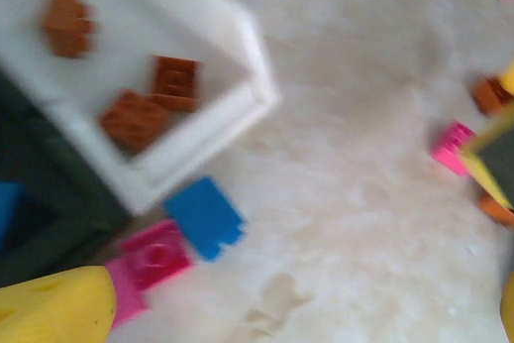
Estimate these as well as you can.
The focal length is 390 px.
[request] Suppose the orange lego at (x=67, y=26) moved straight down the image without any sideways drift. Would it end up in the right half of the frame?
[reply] No
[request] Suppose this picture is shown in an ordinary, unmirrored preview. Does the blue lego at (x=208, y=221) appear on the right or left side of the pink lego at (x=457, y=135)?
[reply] Left
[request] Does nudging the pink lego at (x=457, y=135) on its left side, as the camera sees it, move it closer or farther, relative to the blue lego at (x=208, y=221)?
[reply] Farther
